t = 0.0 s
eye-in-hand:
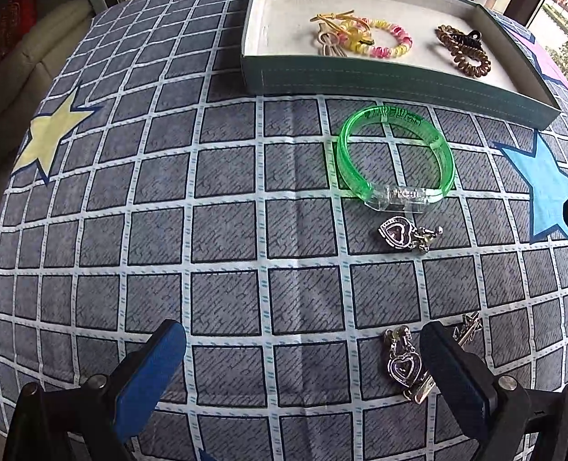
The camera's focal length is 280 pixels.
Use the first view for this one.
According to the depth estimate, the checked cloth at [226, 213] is 160 mm from the camera.
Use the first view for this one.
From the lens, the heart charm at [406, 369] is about 127 mm away.
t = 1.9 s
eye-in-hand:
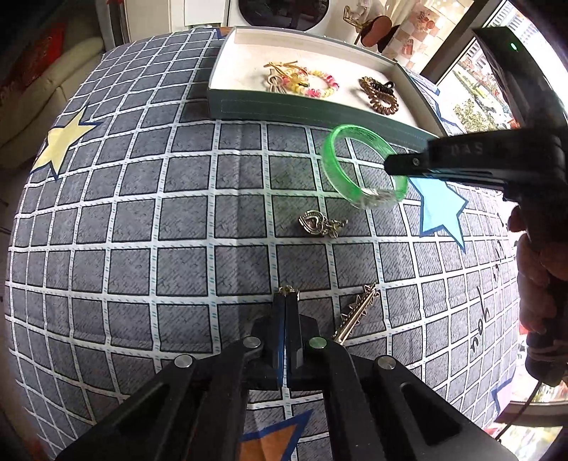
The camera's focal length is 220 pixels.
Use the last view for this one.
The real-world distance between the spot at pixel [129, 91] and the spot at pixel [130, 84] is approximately 23 mm.
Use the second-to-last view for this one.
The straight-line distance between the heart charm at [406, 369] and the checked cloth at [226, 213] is 134 mm.
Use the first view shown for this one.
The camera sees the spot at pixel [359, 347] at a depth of 134 mm.
